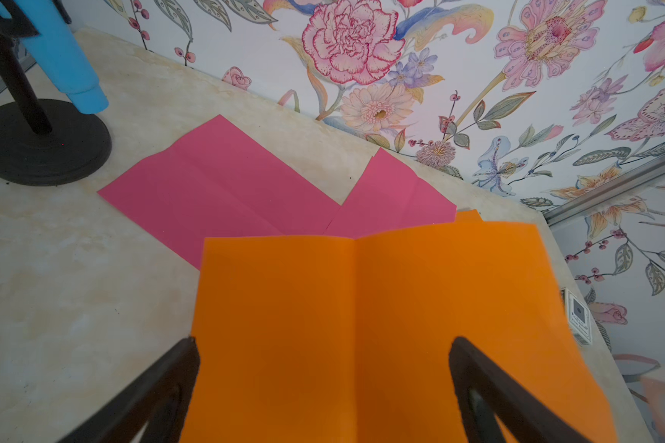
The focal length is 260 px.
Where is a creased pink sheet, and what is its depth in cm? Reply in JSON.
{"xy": [214, 186], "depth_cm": 36.1}
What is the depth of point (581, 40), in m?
0.402
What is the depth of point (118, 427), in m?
0.060
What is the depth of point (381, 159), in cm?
54.6
